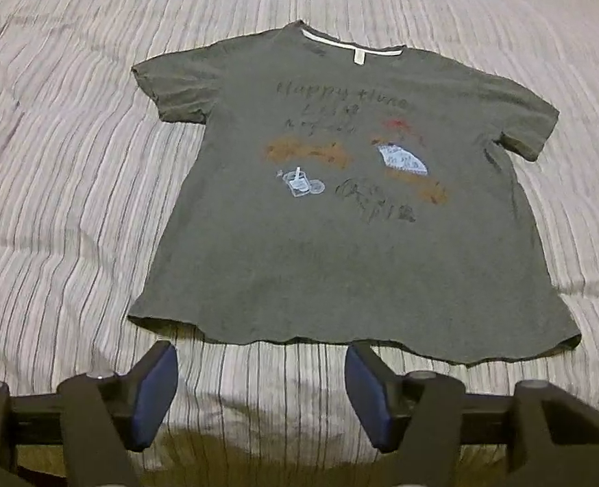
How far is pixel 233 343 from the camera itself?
0.47 metres

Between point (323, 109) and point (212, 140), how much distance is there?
0.17 m

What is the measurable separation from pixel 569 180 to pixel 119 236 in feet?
1.97

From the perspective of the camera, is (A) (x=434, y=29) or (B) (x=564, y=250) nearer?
(B) (x=564, y=250)

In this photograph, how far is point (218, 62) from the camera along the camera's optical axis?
2.478 ft

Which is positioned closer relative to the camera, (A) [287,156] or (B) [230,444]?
(B) [230,444]

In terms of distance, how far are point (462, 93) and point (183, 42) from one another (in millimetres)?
461

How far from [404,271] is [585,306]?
0.733 feet

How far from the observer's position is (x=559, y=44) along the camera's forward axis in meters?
0.88

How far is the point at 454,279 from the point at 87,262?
0.39m

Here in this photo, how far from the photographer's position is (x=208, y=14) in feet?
2.78

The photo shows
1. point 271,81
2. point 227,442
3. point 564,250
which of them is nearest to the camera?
point 227,442

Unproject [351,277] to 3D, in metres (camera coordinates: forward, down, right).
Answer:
(0.524, 0.035, 0.053)

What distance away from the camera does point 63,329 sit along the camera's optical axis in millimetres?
459

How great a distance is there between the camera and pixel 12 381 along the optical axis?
42.6 cm

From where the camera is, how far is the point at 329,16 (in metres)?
0.87

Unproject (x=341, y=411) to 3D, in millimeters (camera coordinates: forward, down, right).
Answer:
(439, 149, 39)

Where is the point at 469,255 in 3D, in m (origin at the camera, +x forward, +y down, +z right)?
(0.557, 0.014, 0.193)

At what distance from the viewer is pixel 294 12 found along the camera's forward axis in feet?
2.86

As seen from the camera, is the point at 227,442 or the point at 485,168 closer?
the point at 227,442

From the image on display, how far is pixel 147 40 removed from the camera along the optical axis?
0.79 metres

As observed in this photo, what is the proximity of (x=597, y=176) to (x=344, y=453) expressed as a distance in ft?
1.78

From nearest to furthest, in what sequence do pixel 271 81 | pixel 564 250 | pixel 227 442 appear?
pixel 227 442 < pixel 564 250 < pixel 271 81
